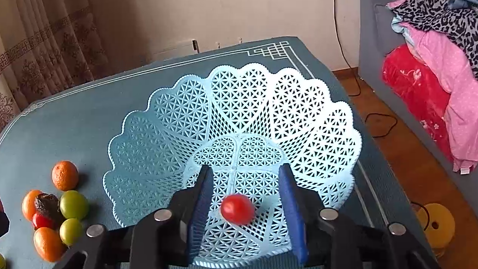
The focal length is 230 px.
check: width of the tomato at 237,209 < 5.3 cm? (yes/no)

Yes.

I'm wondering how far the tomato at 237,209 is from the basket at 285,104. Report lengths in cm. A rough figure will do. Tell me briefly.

Close to 13 cm.

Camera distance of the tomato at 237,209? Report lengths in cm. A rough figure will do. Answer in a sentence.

The camera is 16 cm from the tomato at 237,209.

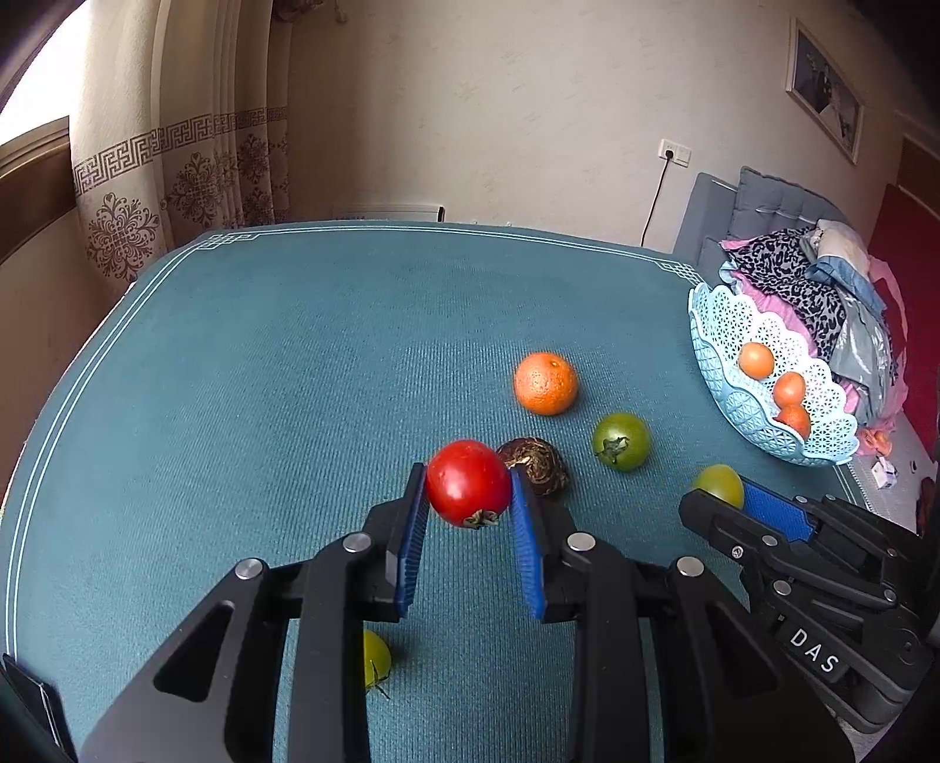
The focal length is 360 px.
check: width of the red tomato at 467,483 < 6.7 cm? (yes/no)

Yes.

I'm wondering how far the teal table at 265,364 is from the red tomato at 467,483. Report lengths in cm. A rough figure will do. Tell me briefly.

Close to 19 cm.

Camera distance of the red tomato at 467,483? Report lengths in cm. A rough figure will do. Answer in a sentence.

The camera is 10 cm from the red tomato at 467,483.

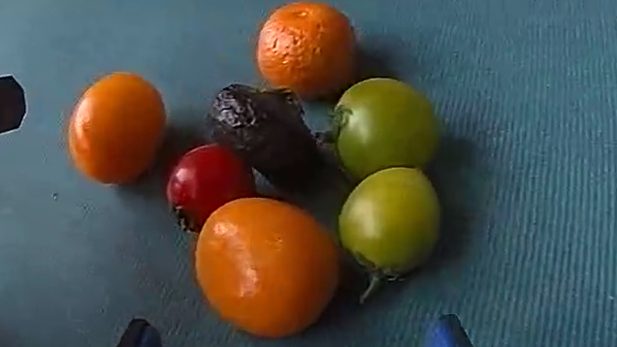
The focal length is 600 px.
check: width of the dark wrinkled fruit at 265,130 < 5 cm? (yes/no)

Yes.

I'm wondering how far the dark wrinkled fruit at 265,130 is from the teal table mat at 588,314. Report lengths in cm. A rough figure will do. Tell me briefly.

Close to 11 cm.

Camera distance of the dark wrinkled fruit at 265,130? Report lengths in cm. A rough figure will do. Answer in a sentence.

The camera is 18 cm from the dark wrinkled fruit at 265,130.

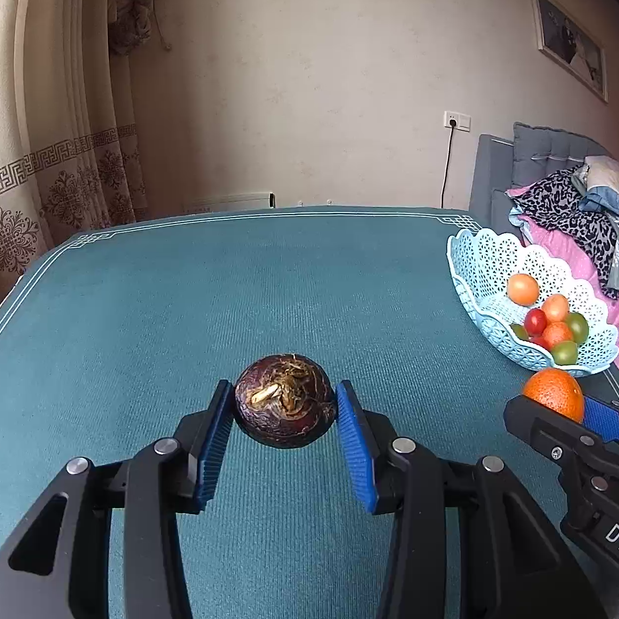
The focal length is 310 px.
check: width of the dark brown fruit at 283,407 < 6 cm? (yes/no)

Yes.

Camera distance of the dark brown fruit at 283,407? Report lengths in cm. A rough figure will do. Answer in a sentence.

The camera is 11 cm from the dark brown fruit at 283,407.

